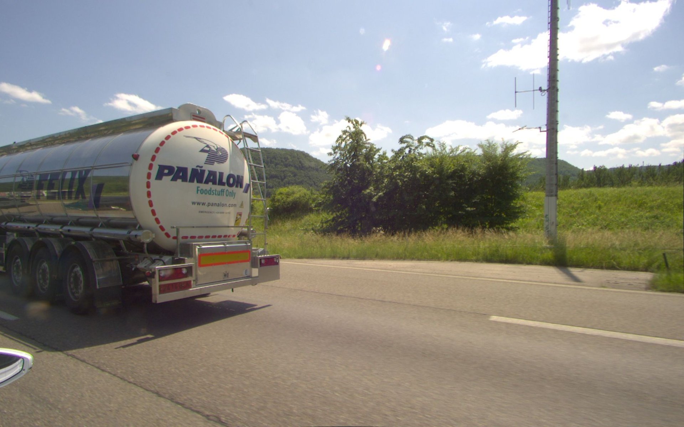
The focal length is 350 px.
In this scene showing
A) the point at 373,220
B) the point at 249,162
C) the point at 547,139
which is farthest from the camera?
the point at 373,220

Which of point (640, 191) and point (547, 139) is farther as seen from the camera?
point (640, 191)

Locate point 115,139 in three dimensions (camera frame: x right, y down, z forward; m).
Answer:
(-3.82, -1.30, 5.87)

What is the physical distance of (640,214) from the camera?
22.8 meters

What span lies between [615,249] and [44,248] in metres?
17.9

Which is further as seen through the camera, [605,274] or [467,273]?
[605,274]

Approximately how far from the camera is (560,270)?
12.6 meters

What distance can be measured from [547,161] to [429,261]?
8.61 metres

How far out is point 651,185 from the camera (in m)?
25.0

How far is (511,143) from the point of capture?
67.0 feet

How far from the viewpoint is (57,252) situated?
6164 millimetres

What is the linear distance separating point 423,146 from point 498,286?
15.0 metres

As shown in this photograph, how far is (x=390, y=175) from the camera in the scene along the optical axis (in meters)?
22.0

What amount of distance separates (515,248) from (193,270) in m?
13.6

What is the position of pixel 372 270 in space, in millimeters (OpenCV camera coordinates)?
(1007, 1617, 11717)

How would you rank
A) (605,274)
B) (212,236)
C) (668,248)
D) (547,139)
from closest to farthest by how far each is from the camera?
(212,236) → (605,274) → (668,248) → (547,139)

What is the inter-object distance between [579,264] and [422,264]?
6.12m

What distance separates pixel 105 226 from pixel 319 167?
18.1 m

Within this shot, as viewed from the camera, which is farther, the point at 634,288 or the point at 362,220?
the point at 362,220

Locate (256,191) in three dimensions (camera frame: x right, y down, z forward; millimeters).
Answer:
(-1545, -486, 6277)

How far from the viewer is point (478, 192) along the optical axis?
69.6ft

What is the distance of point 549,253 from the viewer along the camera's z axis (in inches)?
562

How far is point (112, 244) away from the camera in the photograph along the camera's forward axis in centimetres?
576
